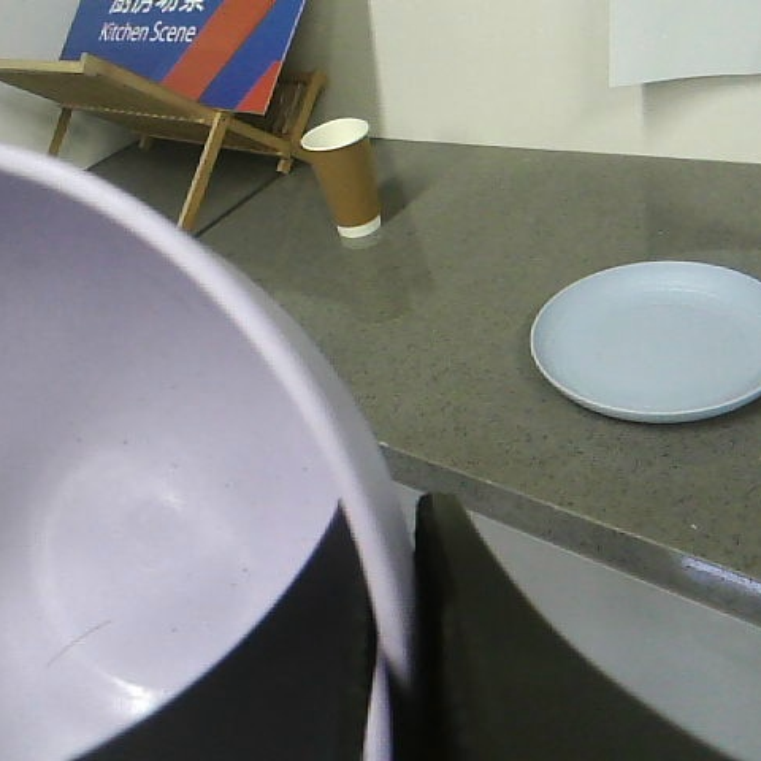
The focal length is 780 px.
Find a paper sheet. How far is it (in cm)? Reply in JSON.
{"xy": [661, 38], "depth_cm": 90.6}
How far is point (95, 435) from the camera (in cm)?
16.1
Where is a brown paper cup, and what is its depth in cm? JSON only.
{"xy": [336, 146], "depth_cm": 101.7}
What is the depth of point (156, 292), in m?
0.14
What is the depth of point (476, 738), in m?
0.06
